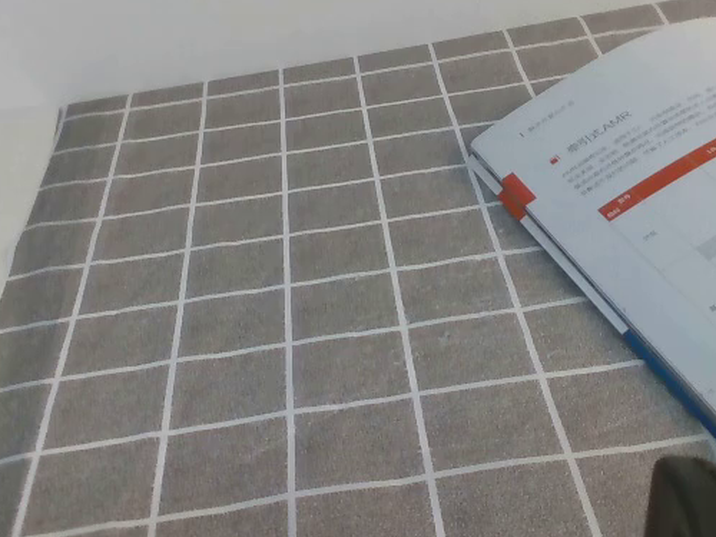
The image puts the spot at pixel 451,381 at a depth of 33 cm.
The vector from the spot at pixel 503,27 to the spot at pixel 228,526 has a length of 40 cm.
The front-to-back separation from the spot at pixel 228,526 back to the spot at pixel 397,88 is 24 cm.
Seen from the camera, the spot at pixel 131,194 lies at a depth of 48 cm.
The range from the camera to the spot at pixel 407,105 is 52 cm.
